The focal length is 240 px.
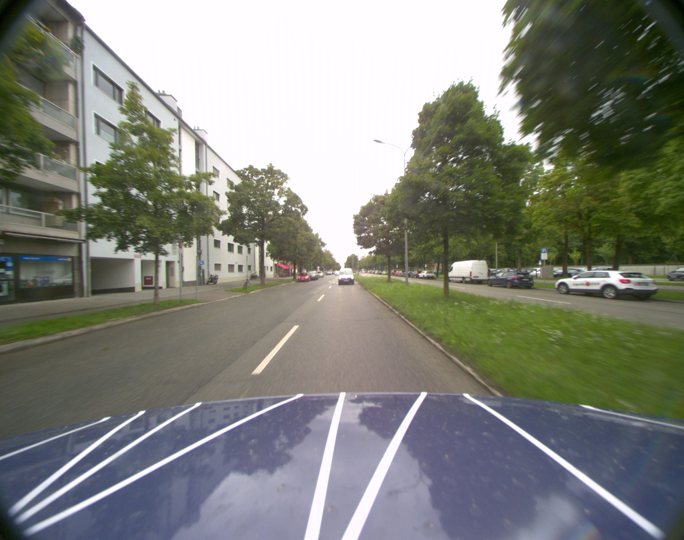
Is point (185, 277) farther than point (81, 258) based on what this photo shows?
Yes

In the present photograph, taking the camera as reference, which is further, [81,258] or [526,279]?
[526,279]

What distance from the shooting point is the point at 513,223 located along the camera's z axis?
836 cm

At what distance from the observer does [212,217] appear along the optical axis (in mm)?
10894

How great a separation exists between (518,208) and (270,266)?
48.5 m

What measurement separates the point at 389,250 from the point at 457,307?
501 inches

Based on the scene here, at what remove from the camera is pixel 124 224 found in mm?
10030

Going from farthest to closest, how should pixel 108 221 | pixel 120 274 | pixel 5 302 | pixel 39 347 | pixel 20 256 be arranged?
pixel 120 274, pixel 5 302, pixel 20 256, pixel 108 221, pixel 39 347

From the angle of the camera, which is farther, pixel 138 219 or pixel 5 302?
pixel 5 302

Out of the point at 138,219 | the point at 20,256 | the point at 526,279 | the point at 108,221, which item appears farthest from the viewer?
the point at 526,279

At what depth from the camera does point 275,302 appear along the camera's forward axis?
1311 cm

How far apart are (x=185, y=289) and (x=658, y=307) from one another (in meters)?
29.2

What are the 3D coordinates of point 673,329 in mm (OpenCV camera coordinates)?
(8610, 1489, 6261)

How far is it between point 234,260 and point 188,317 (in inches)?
1018

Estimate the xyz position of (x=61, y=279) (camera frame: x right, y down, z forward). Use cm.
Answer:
(-1515, 37, 1293)

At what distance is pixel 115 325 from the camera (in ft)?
25.8

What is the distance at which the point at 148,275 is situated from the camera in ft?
64.6

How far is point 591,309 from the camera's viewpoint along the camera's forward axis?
9405 millimetres

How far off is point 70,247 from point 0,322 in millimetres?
6739

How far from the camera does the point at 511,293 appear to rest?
1583 cm

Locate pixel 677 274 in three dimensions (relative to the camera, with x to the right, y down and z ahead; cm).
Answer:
(3818, 17, 2746)

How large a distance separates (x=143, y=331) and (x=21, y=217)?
11885 mm

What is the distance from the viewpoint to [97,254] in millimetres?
14386
